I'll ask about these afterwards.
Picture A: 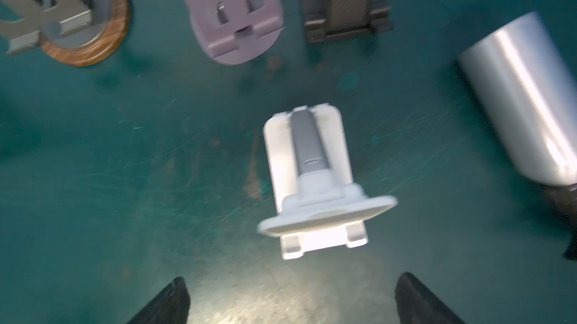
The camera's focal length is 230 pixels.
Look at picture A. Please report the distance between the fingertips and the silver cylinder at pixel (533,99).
20.5 centimetres.
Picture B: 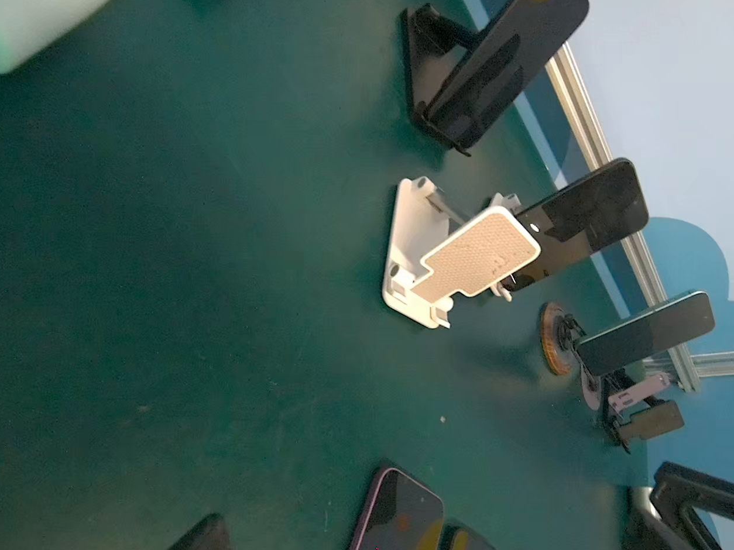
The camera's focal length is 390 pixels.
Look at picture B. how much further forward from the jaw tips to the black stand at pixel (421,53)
37.0 centimetres.
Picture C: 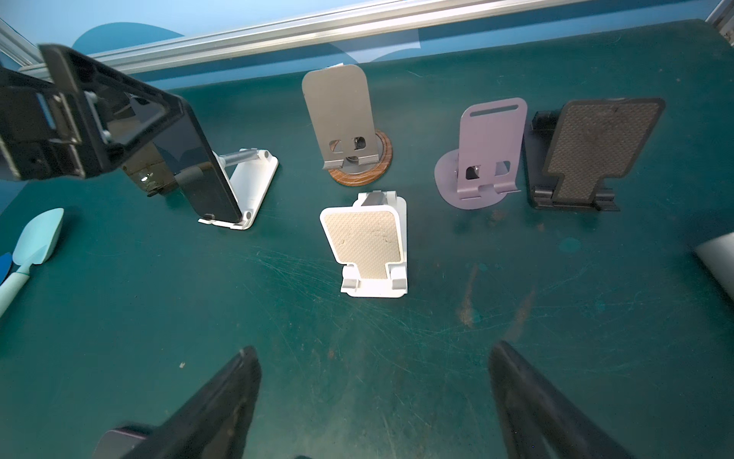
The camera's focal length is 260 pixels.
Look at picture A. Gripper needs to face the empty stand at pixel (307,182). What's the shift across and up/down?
Right by 1.2 centimetres and up by 2.0 centimetres.
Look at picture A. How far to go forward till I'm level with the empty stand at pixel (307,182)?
4.4 centimetres.
